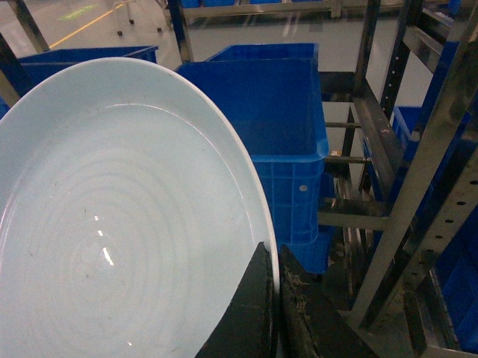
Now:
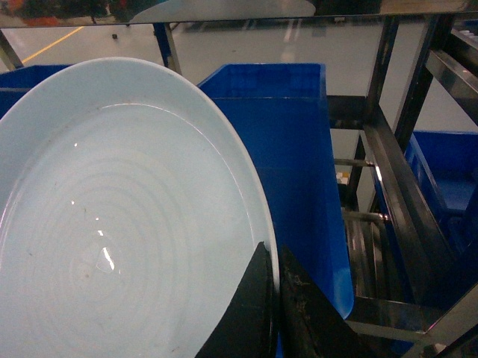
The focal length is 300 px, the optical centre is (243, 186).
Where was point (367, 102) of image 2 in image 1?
[355, 77]
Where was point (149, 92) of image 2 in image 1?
moved
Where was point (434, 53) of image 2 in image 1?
[409, 29]
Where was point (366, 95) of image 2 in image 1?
[354, 70]
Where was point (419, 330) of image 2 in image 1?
[384, 216]
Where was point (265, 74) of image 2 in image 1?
[266, 53]
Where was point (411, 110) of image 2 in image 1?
[393, 82]
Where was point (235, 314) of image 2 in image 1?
on the gripper
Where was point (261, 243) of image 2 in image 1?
on the gripper
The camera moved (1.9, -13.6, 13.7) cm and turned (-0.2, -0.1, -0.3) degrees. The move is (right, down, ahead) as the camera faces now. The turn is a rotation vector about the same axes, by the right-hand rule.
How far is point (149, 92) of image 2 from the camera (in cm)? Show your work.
Match in image 1: it moved, so can't triangulate
Depth ≈ 12.4 cm
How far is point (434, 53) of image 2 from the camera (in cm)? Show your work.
Match in image 1: (409, 29)
Lens distortion: small
Without the rotation = (409, 29) rotated by (0.2, 0.1, 0.3) degrees = (411, 28)
Parallax in y = 28 - 53 = -25 px
Pixels from centre = 28 - 186 = -158 px
Depth = (focal length * move down - pixels from centre * move ahead) / parallax = (300 * (-13.6) - (-158) * 13.7) / (-25) = (-4080 - (-2164.6)) / (-25) = -1915.4 / (-25) = 76.6 cm
